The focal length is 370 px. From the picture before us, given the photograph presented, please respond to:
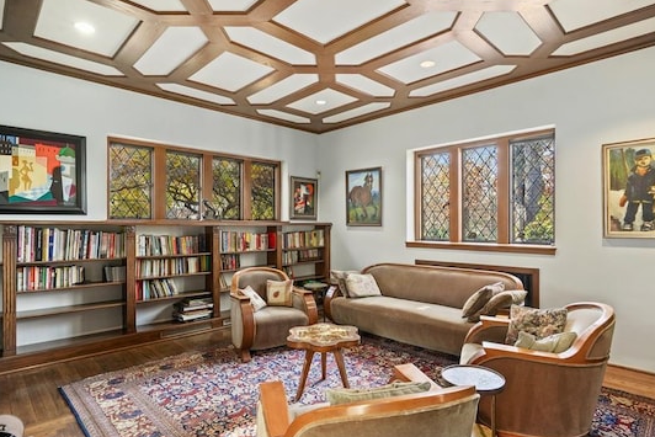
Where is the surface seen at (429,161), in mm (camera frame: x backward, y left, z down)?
(-5159, -1450, -805)

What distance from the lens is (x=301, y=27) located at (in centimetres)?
304

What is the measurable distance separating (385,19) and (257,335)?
3.21m

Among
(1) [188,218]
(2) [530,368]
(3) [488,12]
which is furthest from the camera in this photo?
(1) [188,218]

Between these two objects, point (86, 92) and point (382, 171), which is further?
point (382, 171)

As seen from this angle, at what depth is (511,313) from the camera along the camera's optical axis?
2.81 meters

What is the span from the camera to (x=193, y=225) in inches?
192

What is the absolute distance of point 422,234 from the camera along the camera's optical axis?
17.1 feet

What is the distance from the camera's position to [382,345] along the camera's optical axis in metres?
4.23

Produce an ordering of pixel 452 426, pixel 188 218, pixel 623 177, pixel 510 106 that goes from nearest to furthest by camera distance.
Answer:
pixel 452 426 → pixel 623 177 → pixel 510 106 → pixel 188 218

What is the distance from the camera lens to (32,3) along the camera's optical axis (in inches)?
109

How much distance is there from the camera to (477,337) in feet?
9.81

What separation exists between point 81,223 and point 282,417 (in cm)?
354

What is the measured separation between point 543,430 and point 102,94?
205 inches

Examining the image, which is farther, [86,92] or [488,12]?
[86,92]

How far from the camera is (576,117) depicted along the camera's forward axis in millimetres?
3586

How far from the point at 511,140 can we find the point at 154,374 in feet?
14.6

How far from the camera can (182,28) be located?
3.14 meters

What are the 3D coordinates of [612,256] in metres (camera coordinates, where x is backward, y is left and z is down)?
(-3.36, -2.72, 0.36)

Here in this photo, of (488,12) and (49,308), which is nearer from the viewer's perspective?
(488,12)

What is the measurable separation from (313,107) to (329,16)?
2.40 meters

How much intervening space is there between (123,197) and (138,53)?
6.09ft

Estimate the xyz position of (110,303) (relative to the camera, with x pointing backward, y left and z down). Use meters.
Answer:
(-4.33, 2.41, 0.95)
